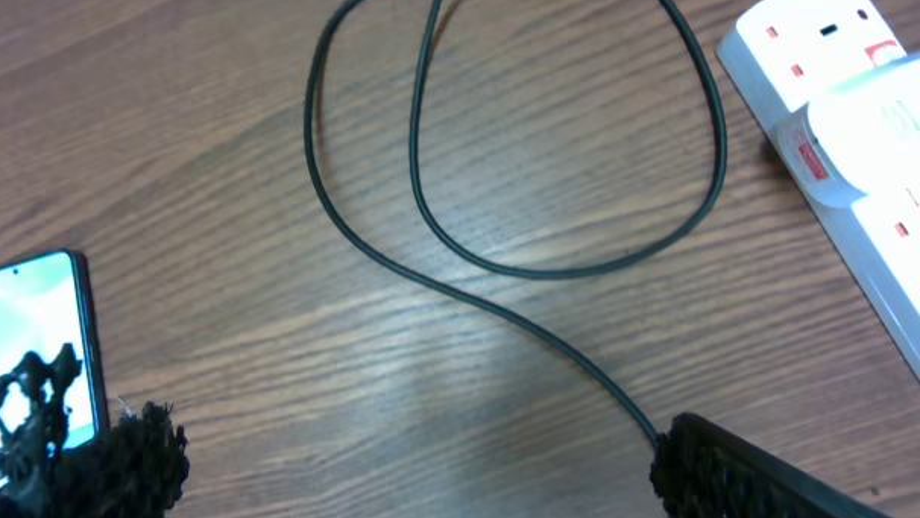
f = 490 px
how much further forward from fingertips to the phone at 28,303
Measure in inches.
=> 6.7 inches forward.
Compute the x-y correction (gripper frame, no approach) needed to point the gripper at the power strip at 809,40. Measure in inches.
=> Move the gripper 7.1 inches right and 2.7 inches up.
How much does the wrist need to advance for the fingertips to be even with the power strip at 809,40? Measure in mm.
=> Still 184 millimeters.
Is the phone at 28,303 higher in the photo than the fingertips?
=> Yes.
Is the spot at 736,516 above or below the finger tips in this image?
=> In the image, the spot at 736,516 is below the finger tips.
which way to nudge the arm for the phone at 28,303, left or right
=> Left, I think.
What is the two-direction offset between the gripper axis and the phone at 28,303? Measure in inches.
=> The sideways and vertical offset from the gripper's axis to the phone at 28,303 is 9.1 inches left and 2.8 inches down.
